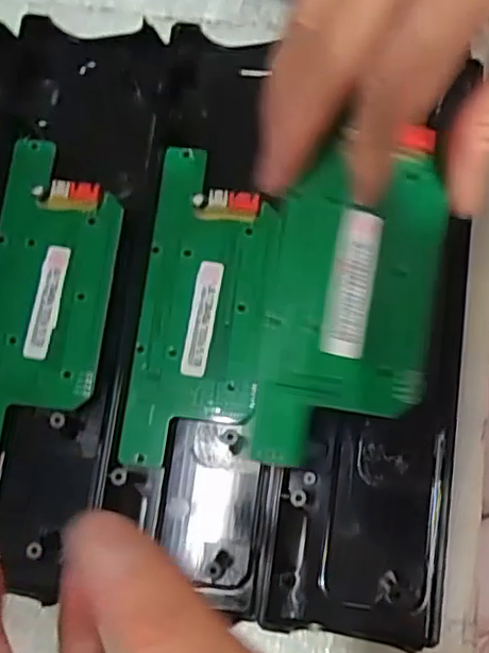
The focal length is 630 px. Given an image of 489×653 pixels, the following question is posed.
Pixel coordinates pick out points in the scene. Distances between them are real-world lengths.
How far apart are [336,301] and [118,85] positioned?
16.2 cm

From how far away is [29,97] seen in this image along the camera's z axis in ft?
1.00

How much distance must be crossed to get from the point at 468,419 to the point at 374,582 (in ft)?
0.31

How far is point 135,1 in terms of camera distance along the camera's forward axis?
0.32 metres

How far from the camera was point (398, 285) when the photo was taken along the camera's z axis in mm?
214

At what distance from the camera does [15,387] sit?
0.26 meters

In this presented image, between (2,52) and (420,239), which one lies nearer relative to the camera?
(420,239)

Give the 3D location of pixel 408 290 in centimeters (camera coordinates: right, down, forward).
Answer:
(5.6, -1.2, 21.4)

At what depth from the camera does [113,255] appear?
10.92 inches

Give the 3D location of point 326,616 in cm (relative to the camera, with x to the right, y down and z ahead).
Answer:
(3.2, 11.3, 23.5)

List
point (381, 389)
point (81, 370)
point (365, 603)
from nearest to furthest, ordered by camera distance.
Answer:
point (381, 389), point (365, 603), point (81, 370)

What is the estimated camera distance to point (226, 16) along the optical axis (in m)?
0.32

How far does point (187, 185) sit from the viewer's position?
283 millimetres

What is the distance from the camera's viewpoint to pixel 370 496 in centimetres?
25.1

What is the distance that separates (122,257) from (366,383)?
12.6 cm

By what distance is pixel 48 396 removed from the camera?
0.26 m

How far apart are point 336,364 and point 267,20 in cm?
18.9

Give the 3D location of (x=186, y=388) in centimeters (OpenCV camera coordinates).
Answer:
(-2.4, 2.6, 26.0)

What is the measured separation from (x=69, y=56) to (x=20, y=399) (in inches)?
6.28

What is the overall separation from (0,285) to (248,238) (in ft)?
0.36

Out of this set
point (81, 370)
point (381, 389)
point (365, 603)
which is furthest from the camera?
point (81, 370)

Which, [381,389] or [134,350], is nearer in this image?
[381,389]

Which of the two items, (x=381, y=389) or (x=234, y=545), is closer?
(x=381, y=389)
